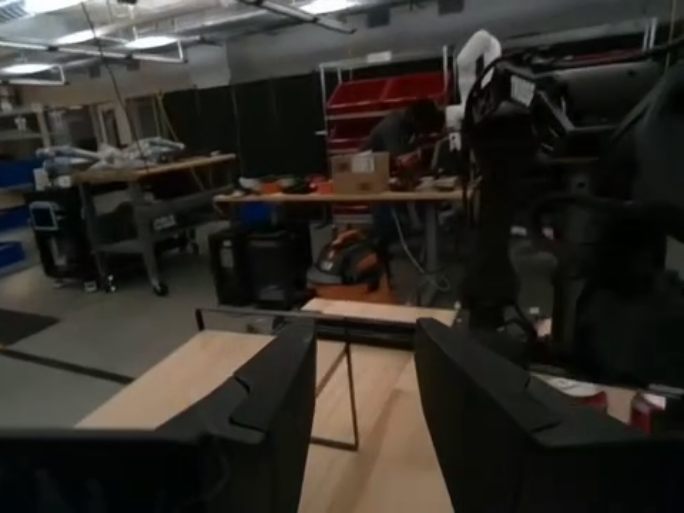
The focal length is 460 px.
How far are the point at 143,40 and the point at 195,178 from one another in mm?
2199

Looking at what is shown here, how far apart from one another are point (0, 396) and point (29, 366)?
0.321 m

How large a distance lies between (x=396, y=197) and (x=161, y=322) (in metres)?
1.790

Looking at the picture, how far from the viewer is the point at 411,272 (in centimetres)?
347.3

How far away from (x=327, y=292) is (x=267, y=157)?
2.662m

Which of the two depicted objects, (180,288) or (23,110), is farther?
(23,110)

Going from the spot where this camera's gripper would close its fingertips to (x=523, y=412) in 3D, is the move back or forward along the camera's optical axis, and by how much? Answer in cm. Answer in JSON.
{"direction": "back", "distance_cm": 4.6}

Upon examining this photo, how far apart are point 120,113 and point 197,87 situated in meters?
0.922

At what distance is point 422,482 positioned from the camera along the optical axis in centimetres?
51.2

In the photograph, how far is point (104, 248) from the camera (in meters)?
3.640

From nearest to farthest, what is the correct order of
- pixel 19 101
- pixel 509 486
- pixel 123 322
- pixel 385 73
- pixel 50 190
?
pixel 509 486
pixel 123 322
pixel 50 190
pixel 385 73
pixel 19 101

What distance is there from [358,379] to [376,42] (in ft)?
15.474

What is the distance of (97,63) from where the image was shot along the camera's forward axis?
17.013ft

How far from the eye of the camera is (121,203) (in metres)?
3.668

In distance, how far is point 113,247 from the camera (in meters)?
3.629

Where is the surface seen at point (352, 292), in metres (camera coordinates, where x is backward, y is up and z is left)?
(-2.522, -0.198, -0.057)

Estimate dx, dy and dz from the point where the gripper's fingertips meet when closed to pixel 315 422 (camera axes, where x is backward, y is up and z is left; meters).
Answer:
(-0.521, -0.208, 0.043)

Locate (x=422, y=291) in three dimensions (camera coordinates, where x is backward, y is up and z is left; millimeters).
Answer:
(-3167, -238, -547)

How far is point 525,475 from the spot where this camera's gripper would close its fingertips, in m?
0.052

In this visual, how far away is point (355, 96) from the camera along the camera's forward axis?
448.7 centimetres

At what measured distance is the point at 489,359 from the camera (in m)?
0.082

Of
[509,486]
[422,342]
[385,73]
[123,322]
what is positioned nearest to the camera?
[509,486]

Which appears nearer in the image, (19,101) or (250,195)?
(250,195)

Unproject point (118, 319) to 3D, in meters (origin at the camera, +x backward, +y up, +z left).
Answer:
(-3.221, -0.451, 1.588)

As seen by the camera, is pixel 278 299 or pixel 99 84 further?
pixel 99 84

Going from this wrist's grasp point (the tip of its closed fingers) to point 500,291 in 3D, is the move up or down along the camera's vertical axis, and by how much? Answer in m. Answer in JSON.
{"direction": "down", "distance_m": 0.032}

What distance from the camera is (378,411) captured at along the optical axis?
0.646 m
